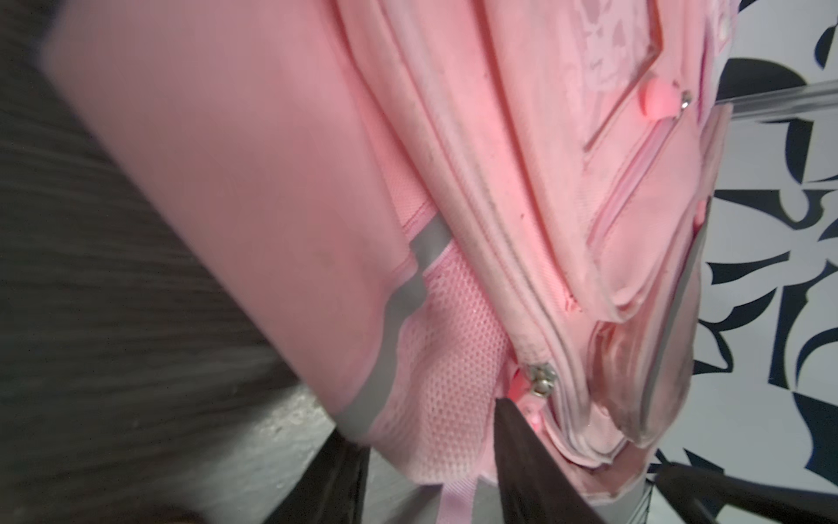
Question: If you had to point to where the student bag at x=590, y=182 isn't, would you point left or right of centre?
[a] left [b] right
Answer: a

Question: If an object sitting exactly at the photo's centre swapped places with the student bag at x=590, y=182, which way would the student bag at x=590, y=182 move, right or left?
[a] left [b] right
Answer: a

